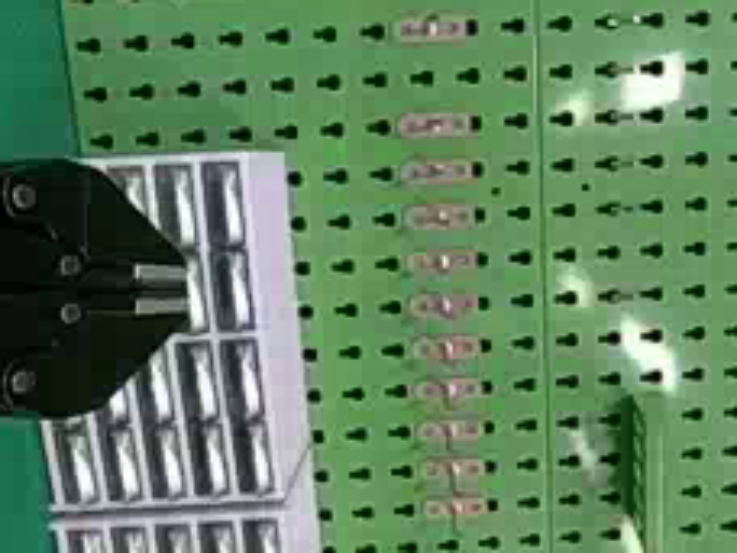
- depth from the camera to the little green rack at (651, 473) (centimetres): 73
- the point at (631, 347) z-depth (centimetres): 77
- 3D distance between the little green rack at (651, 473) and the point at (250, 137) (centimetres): 57
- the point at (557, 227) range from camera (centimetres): 76
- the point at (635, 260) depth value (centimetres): 76
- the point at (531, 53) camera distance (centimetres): 73
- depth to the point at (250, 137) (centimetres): 78
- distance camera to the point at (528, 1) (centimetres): 72
